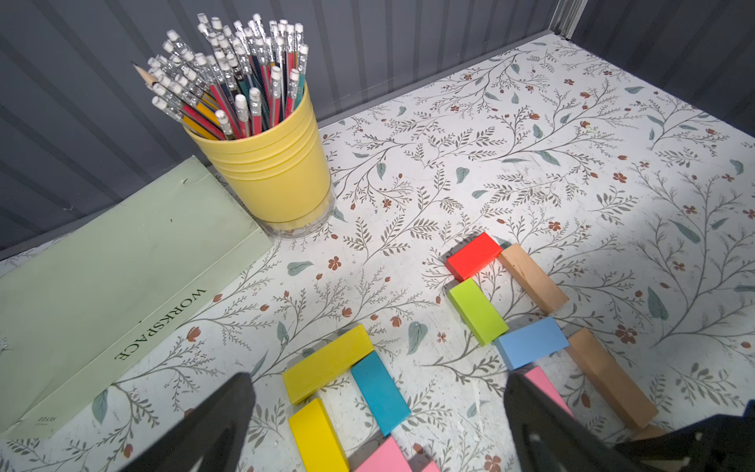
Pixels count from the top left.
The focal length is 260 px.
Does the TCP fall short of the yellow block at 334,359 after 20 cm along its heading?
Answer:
no
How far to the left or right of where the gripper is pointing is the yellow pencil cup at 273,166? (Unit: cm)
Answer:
From here, 9.5 cm to the left.
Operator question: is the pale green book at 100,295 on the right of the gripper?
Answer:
no
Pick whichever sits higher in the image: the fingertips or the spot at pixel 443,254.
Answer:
In the image, the spot at pixel 443,254 appears higher than the fingertips.
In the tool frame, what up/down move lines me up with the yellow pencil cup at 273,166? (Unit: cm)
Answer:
It's 3.1 cm up in the gripper's frame.
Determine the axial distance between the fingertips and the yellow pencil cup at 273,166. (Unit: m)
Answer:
0.182 m from the fingertips.
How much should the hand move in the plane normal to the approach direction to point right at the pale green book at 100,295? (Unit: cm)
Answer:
Go 29.8 cm to the left and 9.6 cm down.
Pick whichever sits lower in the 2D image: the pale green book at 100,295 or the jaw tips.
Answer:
The jaw tips are lower in the 2D image.
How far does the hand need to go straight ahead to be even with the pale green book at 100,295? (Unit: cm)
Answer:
Still 16.4 cm.
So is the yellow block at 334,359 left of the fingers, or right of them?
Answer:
Going by the photo, left.
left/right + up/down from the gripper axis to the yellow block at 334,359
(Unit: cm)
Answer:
The alignment correction needed for the yellow block at 334,359 in the tool frame is 4.2 cm to the left and 13.3 cm down.
